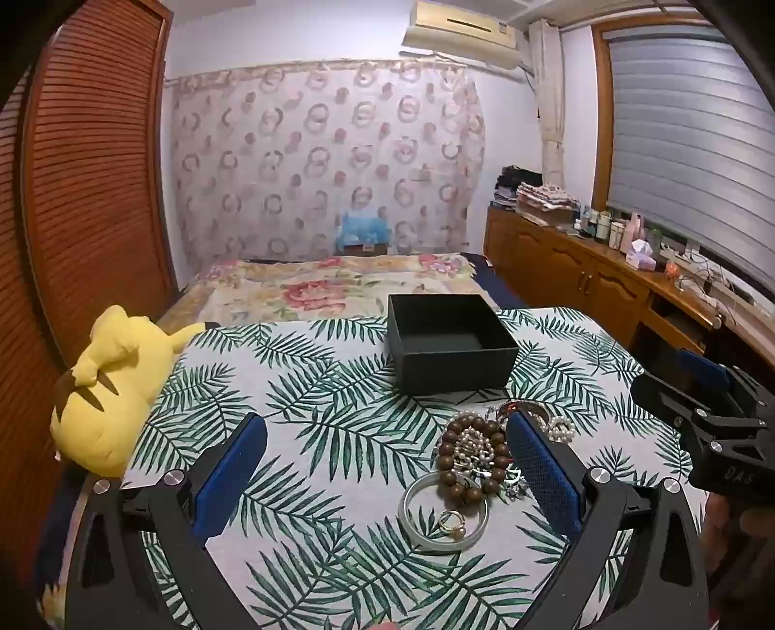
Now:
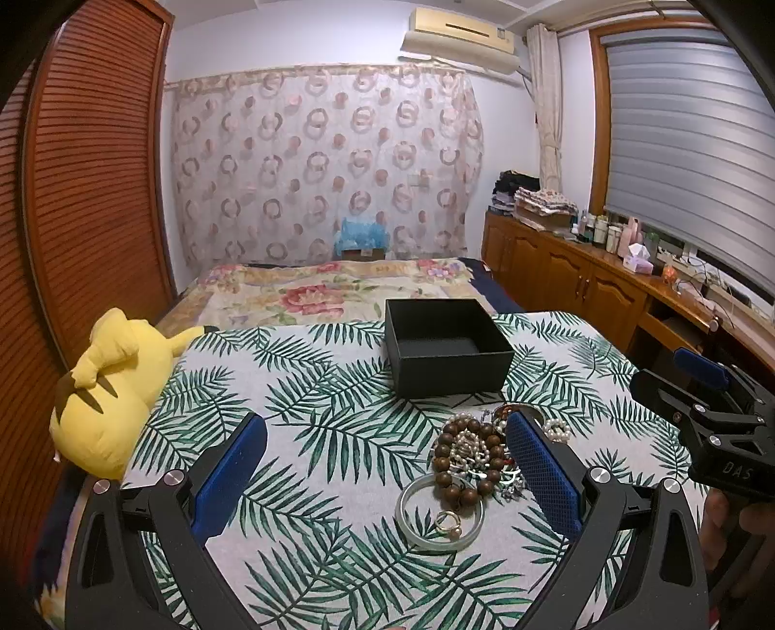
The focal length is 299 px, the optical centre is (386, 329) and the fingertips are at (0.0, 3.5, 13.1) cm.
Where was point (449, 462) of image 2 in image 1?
[453, 461]
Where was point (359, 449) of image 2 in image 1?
[361, 447]
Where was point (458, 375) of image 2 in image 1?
[462, 372]
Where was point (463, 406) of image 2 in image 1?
[467, 403]
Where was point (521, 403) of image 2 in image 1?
[525, 401]
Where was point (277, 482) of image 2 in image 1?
[279, 481]
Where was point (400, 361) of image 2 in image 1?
[403, 357]
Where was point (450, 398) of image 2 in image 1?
[454, 395]
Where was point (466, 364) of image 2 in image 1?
[469, 360]
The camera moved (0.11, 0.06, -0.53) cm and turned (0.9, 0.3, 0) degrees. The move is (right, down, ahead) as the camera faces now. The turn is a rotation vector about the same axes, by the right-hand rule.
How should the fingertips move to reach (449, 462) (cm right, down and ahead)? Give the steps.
In image 1: (453, 461)
Lens distortion: small
Corrected for the turn = (453, 461) rotated by (-0.9, -0.3, 0) degrees = (452, 466)
Shift in y = 466 - 462 = 4 px, too small to triangulate
Estimated depth ≈ 22.8 cm
Right of the camera ≈ 5.2 cm
Down from the camera ≈ 11.1 cm
From the fingertips = (right, down, depth) - fingertips = (5.2, 11.1, 22.8) - (0.0, 3.5, 13.1) = (5.2, 7.6, 9.7) cm
Between the fingers? no
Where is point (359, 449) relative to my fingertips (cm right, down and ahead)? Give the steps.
In image 1: (361, 447)
Lens distortion: small
Corrected for the turn = (361, 447) rotated by (-0.9, -0.3, 0) degrees = (359, 453)
Shift in y = 453 - 449 = 4 px, too small to triangulate
Estimated depth ≈ 25.9 cm
Right of the camera ≈ -2.6 cm
Down from the camera ≈ 11.0 cm
From the fingertips = (right, down, depth) - fingertips = (-2.6, 11.0, 25.9) - (0.0, 3.5, 13.1) = (-2.6, 7.5, 12.8) cm
Between the fingers? no
